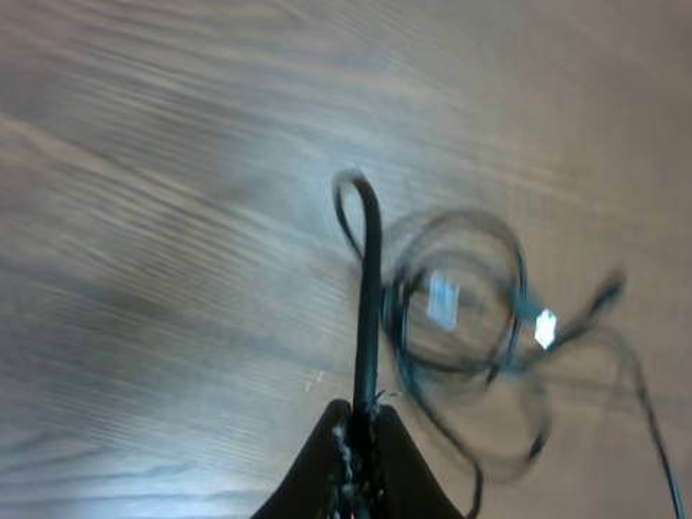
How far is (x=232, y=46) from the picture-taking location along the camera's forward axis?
28.1cm

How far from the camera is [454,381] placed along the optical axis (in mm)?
341

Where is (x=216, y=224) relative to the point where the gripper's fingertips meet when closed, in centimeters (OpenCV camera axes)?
(-8.2, -5.5, 19.5)

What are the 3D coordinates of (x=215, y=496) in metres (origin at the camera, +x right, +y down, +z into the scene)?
(-0.084, 0.154, 0.307)

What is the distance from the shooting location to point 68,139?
0.875 feet

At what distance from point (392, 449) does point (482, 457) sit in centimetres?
32.3

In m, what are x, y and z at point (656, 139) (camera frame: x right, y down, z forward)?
(0.250, -0.097, 0.361)

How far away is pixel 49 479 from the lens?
0.927 feet

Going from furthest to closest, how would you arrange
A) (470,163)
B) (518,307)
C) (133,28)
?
(518,307), (470,163), (133,28)

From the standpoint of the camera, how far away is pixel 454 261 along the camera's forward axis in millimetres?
330

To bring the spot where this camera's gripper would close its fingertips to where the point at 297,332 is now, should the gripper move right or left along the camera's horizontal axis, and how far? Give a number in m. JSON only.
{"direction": "left", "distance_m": 0.035}

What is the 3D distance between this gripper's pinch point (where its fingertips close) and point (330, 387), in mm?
230

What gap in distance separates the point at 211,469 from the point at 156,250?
0.474ft

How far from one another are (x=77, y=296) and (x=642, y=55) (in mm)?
431

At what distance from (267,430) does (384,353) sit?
9.2 centimetres

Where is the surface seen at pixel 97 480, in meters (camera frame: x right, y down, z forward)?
(-0.150, 0.134, 0.289)

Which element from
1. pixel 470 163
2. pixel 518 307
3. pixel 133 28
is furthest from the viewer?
pixel 518 307

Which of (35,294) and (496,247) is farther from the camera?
(496,247)

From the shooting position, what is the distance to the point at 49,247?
0.27 m

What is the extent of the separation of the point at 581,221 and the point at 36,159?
364mm

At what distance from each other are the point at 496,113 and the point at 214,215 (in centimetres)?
20.5

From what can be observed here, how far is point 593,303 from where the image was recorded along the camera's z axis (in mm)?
363

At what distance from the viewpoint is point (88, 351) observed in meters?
0.28

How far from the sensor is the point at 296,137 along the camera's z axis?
0.970 feet

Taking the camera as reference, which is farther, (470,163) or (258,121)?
(470,163)

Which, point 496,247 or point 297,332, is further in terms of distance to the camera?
point 496,247

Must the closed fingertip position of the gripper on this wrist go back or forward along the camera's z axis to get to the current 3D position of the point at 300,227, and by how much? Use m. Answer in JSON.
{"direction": "forward", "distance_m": 0.207}
